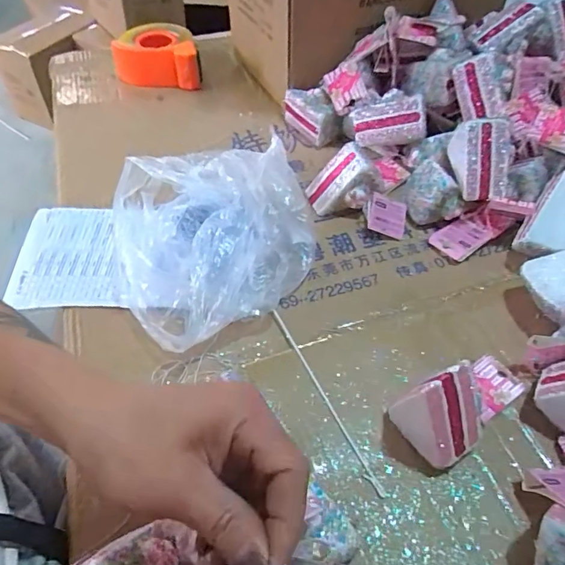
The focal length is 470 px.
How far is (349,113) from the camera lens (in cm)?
63.9

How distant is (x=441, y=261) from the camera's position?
1.795 feet

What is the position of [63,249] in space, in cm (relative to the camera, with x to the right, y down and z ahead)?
(-25.4, -3.9, 54.7)

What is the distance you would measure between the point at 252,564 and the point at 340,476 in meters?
0.188

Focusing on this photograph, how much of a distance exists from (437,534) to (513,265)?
0.309 metres

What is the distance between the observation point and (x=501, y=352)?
1.487ft

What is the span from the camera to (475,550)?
361 millimetres

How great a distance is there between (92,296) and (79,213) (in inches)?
4.96

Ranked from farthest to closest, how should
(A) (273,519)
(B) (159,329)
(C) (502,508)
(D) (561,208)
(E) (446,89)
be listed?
(E) (446,89), (D) (561,208), (B) (159,329), (C) (502,508), (A) (273,519)

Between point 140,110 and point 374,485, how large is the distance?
2.145ft

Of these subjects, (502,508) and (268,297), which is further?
(268,297)

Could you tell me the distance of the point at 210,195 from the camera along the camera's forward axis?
53.7 cm

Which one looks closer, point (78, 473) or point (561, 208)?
point (78, 473)

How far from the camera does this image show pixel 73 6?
73.81 inches

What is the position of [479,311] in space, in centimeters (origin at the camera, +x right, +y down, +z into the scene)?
(20.6, 3.0, 49.3)

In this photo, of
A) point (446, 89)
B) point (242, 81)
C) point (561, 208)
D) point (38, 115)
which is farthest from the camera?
point (38, 115)

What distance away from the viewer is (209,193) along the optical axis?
538mm

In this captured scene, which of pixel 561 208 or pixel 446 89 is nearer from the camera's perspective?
pixel 561 208

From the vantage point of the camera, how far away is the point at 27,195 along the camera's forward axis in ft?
6.526

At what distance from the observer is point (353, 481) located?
0.392 meters

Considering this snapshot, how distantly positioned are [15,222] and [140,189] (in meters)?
1.742

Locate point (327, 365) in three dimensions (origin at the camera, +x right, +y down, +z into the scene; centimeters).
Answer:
(4.4, 8.1, 46.1)

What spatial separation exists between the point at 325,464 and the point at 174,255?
25.6cm
